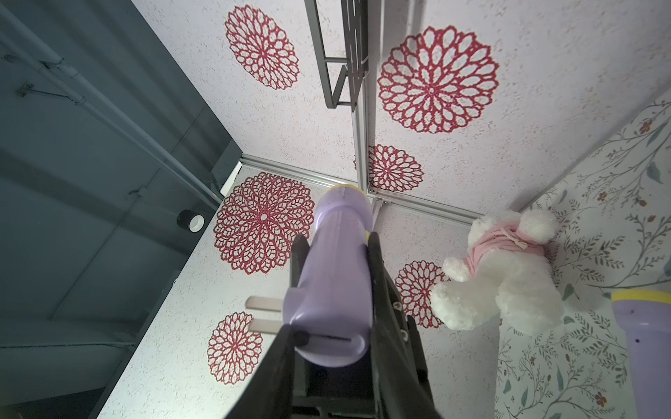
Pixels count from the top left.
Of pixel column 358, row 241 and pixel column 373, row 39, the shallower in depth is pixel column 358, row 241.
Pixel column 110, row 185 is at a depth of 221.9 centimetres.
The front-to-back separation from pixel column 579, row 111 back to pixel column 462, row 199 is 29.6 centimetres.
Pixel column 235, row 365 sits 65.5 centimetres from the camera.
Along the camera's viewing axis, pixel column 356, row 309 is 9.2 centimetres out.
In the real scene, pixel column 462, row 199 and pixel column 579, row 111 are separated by 32.3 centimetres, point to point.
